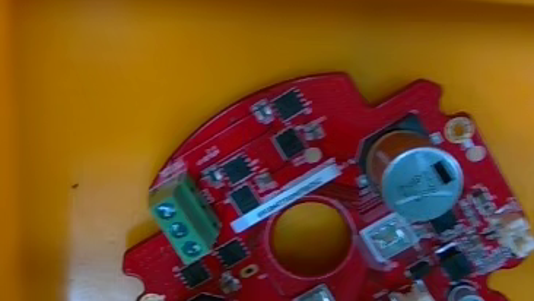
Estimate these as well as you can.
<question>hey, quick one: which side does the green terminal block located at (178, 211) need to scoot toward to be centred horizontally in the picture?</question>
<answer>Right</answer>
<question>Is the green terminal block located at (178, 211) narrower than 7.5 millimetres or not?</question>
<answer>Nope</answer>
